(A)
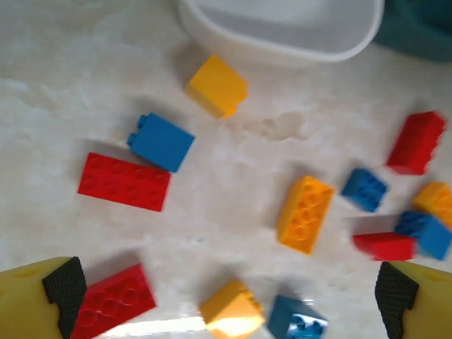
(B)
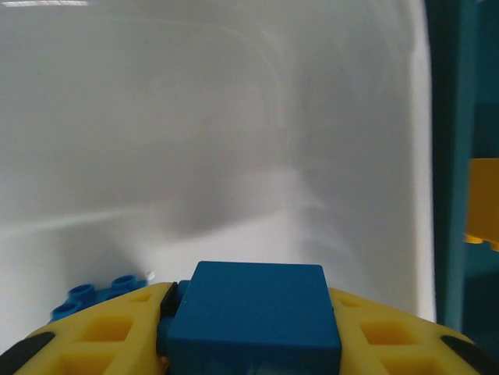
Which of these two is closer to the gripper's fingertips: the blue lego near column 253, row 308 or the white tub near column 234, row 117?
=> The blue lego.
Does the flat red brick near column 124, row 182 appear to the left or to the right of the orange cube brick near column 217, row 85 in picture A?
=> Left.
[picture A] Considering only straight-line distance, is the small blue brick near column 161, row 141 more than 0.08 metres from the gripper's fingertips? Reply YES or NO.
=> YES.
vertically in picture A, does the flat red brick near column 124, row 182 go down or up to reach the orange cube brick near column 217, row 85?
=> Up.
